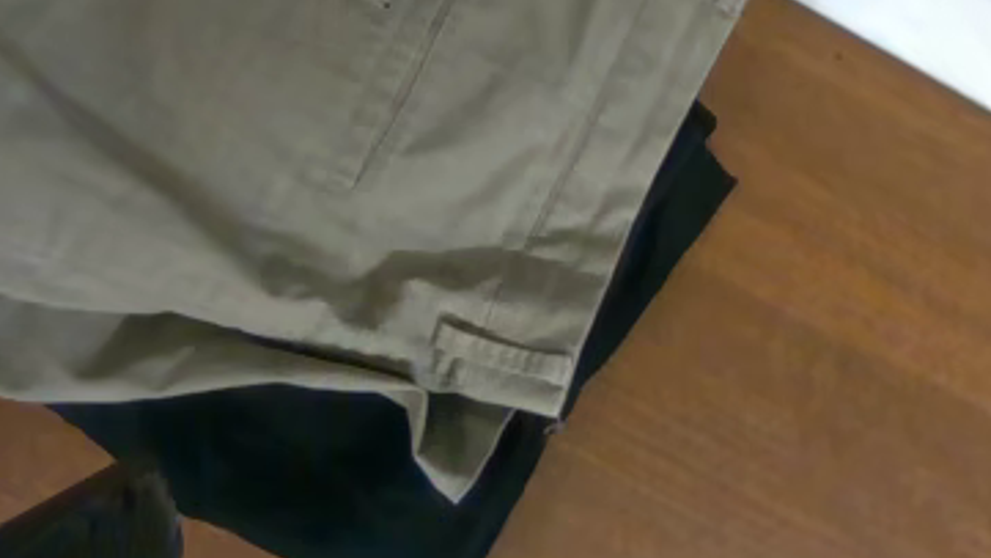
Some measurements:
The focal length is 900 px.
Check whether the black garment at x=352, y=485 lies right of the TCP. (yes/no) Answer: no
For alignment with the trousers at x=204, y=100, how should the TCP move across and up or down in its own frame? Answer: You'd move 5.8in left and 1.6in down.
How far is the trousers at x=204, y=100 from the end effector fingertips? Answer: Estimated at 10.9in.
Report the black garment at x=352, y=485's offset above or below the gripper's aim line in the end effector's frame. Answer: It's 6.9in down in the gripper's frame.
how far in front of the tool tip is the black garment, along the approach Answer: 7.1in from the fingertips.
